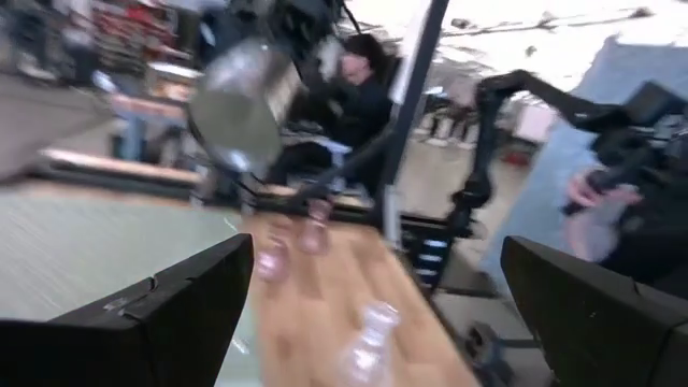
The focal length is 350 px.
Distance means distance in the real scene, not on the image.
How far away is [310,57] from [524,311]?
1.192 feet

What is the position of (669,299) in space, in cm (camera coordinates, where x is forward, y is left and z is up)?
(6.6, -6.1, -1.9)

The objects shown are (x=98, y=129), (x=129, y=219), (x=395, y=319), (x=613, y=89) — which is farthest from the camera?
(x=98, y=129)

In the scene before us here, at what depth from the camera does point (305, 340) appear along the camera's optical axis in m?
0.453

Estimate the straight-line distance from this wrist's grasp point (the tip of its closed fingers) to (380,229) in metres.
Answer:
0.763

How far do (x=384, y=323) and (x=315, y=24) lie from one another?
0.335 m

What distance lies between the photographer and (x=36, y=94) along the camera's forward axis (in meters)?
3.361

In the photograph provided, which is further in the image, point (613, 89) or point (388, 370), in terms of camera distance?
point (613, 89)

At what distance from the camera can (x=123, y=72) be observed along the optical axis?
3629 mm

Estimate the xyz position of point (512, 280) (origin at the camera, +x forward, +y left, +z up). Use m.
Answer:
(0.100, -0.048, -0.024)

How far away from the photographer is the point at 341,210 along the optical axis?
0.866m

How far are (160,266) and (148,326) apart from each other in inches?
9.98

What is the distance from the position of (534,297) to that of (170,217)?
36.0 centimetres

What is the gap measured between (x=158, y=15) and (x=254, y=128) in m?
4.211

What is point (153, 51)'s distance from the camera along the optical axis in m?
3.677

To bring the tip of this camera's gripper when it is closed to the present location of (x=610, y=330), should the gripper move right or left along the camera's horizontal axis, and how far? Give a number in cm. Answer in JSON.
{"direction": "right", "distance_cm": 4.1}

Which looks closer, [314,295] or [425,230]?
[314,295]

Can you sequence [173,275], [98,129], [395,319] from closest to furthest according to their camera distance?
[173,275] < [395,319] < [98,129]

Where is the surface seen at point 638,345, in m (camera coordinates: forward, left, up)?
(0.062, -0.052, -0.027)

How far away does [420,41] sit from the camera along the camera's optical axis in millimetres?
727

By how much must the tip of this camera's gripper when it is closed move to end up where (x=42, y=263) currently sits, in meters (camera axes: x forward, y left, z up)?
(0.138, 0.228, -0.029)

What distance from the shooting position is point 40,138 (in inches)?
110.05

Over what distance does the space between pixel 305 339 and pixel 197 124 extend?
0.305 meters

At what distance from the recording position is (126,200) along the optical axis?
689mm

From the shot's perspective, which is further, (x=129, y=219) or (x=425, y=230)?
(x=425, y=230)

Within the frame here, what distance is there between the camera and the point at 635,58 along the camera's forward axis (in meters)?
1.685

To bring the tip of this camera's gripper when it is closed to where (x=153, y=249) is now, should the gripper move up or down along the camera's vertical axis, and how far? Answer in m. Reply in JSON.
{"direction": "down", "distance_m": 0.027}
